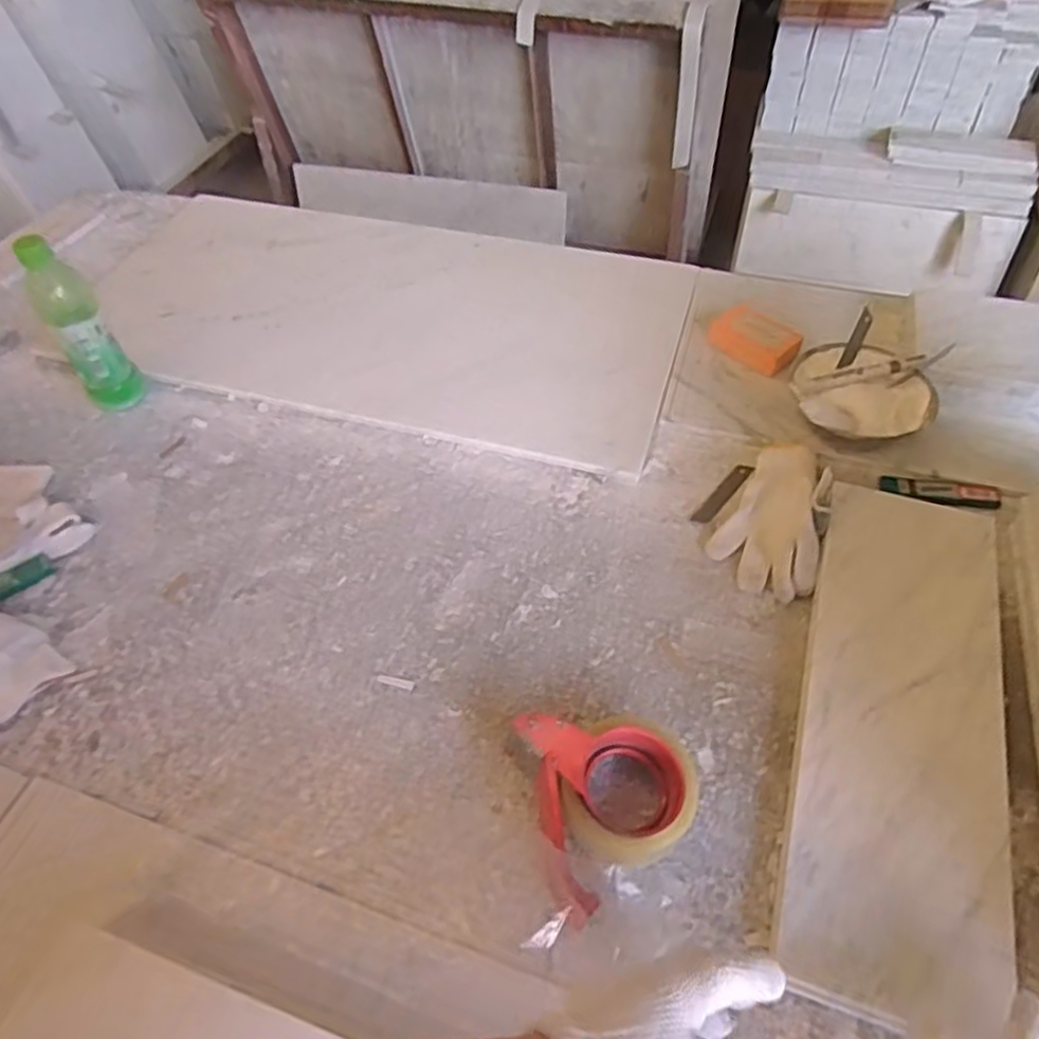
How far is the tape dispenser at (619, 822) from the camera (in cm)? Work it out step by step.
Edges: (578, 725), (578, 925)
Actual size ≈ 14.9 cm
Size in the image = 925 - 725 = 200 px
Focal length ≈ 730 px
Depth = focal length * actual size / size in the image = 730 * 14.9 / 200 = 54.4 cm
